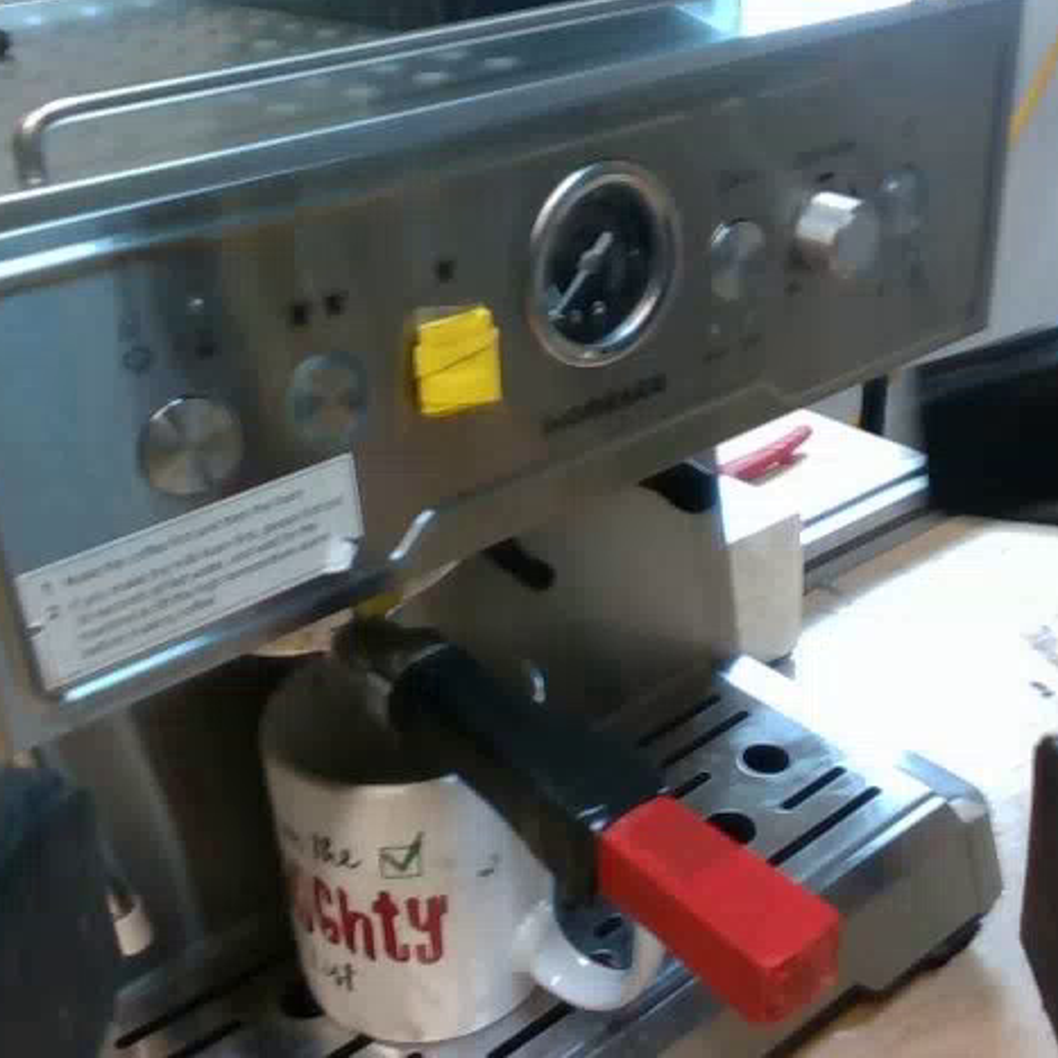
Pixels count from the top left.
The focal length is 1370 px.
1. How long is the white instruction label from one end to the other?
(1) 6.9cm
(2) 12.0cm
(1) 6.9cm
2. In the actual world, the pressure gauge near <606, 236> is how far from the white mug near <424, 920>?
(1) 51.5cm
(2) 18.8cm
(3) 31.2cm
(2) 18.8cm
3. Who's closer to the camera, the round knob near <191, 445> or the white mug?
(1) the round knob
(2) the white mug
(1) the round knob
4. Between the pressure gauge and the espresso machine, which is at greater depth?
(1) the pressure gauge
(2) the espresso machine
(1) the pressure gauge
5. Can I get the width of the round knob near <191, 445>?
(1) 7.2cm
(2) 14.0cm
(3) 3.7cm
(4) 1.9cm
(4) 1.9cm
6. Camera distance of the white instruction label?
(1) 15.9cm
(2) 25.9cm
(2) 25.9cm
7. Please compute the straight-line distance between the round knob near <191, 445> and the white instruction label near <166, 581>.
2.7cm.
